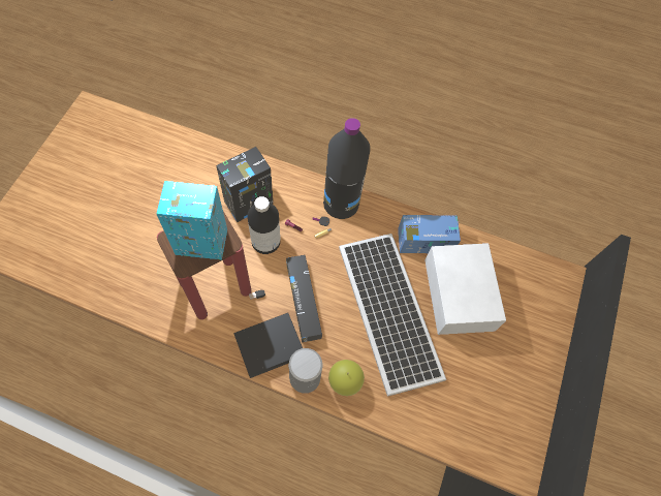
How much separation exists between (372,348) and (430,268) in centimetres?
22.8

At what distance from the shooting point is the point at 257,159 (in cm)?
124.5

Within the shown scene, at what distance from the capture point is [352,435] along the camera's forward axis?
2.017 m

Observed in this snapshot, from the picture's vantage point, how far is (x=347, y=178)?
1.209 metres

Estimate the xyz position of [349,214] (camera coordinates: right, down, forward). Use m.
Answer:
(0.045, -0.081, 1.362)

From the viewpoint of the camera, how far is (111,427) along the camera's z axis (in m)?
1.976

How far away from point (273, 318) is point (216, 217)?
350mm

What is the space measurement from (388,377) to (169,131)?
0.836 m

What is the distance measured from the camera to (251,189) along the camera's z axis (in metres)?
1.266

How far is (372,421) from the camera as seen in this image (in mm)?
1175

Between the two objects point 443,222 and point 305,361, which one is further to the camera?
point 443,222

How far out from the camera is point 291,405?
2048mm

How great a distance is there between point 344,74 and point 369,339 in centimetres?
181.0

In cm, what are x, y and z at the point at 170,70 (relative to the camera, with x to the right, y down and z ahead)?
(-77.2, -85.8, 268.9)

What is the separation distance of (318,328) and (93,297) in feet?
1.700

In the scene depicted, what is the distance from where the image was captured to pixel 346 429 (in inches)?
79.72

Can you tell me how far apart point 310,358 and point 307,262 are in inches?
11.18

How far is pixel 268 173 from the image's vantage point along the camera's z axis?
1248 millimetres

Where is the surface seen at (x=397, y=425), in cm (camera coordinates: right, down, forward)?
(13.7, 36.5, 117.5)
